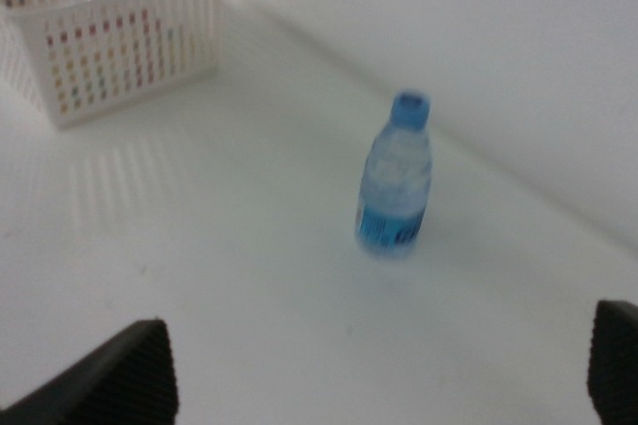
[request] In comparison with the white perforated basket located at (88, 44), is the bottle positioned left or right in the photo?
[reply] right
[request] In this photo, which way must the bottle travel vertically to reach the white perforated basket located at (88, 44): up or down?
[reply] up
[request] Is a gripper opening of 10 cm too small to fit around the bottle?
[reply] nope
